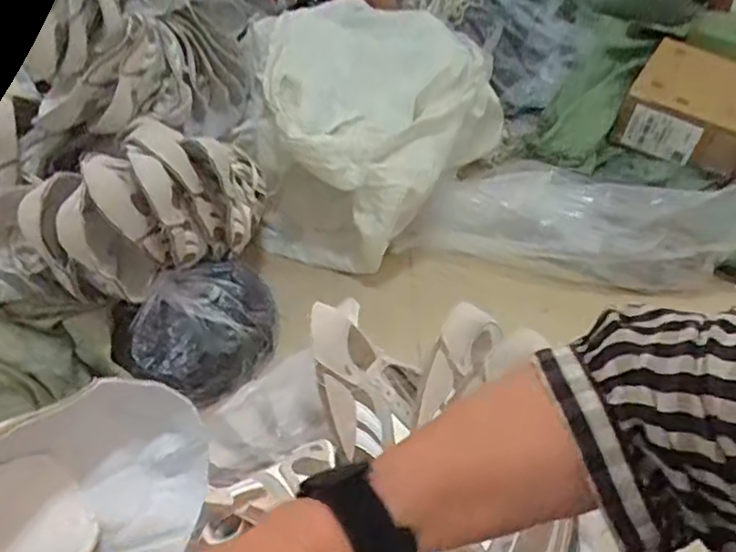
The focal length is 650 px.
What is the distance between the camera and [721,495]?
279 mm

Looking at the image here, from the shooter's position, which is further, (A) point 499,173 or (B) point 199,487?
(A) point 499,173

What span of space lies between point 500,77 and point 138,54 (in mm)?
787

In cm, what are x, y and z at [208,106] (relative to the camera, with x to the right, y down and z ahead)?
(-28.4, -30.2, 116.9)

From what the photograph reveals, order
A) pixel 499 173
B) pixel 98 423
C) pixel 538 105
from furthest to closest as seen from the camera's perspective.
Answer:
pixel 538 105 → pixel 499 173 → pixel 98 423

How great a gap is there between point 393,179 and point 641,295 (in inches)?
19.85

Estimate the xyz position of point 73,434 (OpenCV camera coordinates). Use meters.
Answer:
(-0.179, 0.096, 0.401)

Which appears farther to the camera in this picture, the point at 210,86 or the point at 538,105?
the point at 538,105

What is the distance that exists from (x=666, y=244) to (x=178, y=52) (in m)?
0.886

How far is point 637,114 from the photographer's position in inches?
47.61

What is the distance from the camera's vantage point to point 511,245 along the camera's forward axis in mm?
1159

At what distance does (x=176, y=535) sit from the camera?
16.96 inches

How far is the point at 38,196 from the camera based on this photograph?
0.822m

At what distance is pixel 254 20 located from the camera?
4.508 ft

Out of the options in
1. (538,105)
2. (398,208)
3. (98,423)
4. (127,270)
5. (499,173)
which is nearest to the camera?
(98,423)

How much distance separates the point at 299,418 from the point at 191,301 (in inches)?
12.04

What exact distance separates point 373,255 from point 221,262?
0.275 m

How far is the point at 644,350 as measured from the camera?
304mm

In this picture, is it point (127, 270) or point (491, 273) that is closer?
point (127, 270)

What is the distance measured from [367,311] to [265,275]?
0.731 feet

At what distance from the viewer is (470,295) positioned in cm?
115.5

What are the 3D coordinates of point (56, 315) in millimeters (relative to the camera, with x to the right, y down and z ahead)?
(-448, 57, 952)

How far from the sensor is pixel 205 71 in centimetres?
118.5
